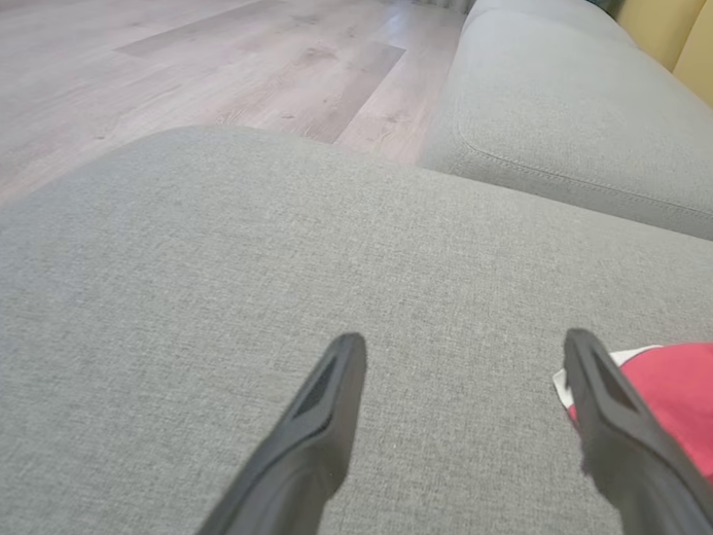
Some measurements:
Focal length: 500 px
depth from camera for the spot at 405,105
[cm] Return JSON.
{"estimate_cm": 168.4}
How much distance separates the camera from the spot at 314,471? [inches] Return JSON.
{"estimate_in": 3.0}
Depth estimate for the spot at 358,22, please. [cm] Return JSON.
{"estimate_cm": 256.7}
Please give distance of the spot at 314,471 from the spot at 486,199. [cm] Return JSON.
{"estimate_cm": 34.7}
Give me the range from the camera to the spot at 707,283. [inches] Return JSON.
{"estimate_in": 12.3}
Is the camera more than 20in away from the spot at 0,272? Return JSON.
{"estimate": false}
